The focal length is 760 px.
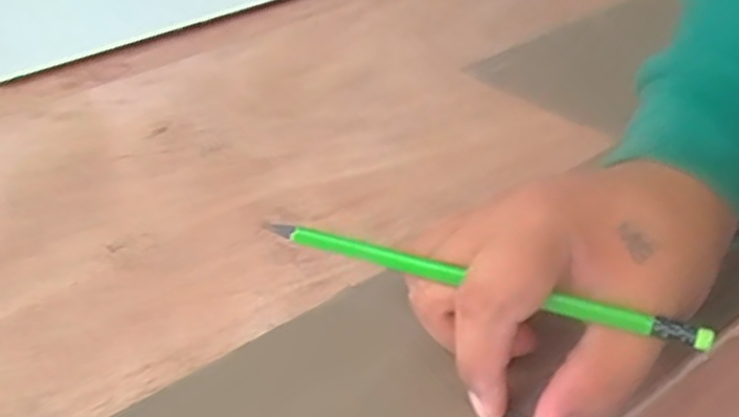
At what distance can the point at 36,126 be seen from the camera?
1.571 ft

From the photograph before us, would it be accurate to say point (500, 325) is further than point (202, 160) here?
No

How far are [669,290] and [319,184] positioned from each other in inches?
8.00

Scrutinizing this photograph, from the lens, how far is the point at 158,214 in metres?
0.40

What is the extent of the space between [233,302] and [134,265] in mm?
60

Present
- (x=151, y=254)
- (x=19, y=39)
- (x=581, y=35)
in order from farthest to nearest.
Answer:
1. (x=581, y=35)
2. (x=19, y=39)
3. (x=151, y=254)

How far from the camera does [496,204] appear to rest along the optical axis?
0.29m

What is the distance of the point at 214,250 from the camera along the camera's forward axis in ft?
1.22

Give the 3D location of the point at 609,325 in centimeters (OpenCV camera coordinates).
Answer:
(8.3, 4.0, 26.2)

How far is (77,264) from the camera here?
367mm

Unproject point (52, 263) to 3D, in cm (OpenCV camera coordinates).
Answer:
(-15.3, 2.7, 36.7)

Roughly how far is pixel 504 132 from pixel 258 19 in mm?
253

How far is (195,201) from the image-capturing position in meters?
0.41

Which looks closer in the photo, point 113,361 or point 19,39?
point 113,361

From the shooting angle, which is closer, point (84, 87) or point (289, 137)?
point (289, 137)

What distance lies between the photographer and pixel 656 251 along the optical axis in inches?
10.52

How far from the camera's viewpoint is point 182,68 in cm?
53.8

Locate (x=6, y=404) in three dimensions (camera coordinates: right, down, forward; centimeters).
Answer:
(-14.2, 7.7, 29.7)

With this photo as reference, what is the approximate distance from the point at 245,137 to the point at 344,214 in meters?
0.10

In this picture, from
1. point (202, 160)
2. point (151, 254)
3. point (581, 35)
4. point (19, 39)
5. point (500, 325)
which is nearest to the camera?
point (500, 325)

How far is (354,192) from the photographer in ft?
1.33

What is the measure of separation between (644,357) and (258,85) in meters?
0.33

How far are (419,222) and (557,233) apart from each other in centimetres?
11.7
